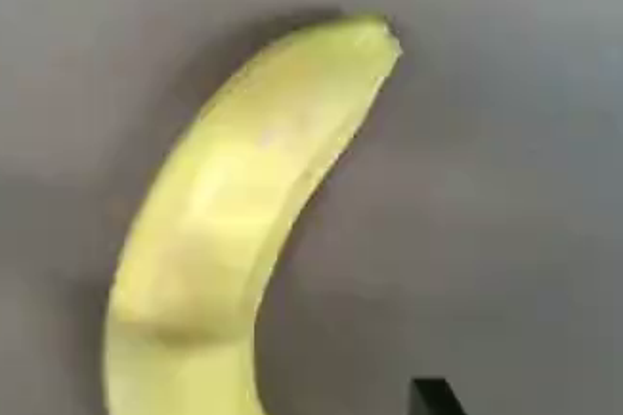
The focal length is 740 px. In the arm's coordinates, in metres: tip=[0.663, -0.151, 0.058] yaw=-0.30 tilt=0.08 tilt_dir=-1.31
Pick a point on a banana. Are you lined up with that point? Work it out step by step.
Banana: at (192, 329)
Going straight down, the gripper lands at: (198, 316)
Gap right in the picture: about -0.002 m
Gap up in the picture: about -0.004 m
Picture right, in the arm's axes = (cos(yaw), sin(yaw)) = (cos(-0.30), sin(-0.30)) = (0.955, -0.296)
Picture up, in the arm's axes = (-sin(yaw), cos(yaw)) = (0.296, 0.955)
Move = gap right * picture right + gap up * picture up = -0.002 * (0.955, -0.296) + (-0.004) * (0.296, 0.955) = (-0.003, -0.003) m
Goal = tip + move = (0.663, -0.151) + (-0.003, -0.003) = (0.660, -0.154) m
Length of the move = sqrt((-0.003)^2 + (-0.003)^2) = 0.004 m
Lined up (within 0.02 m)? 0.004 < 0.02, so yes
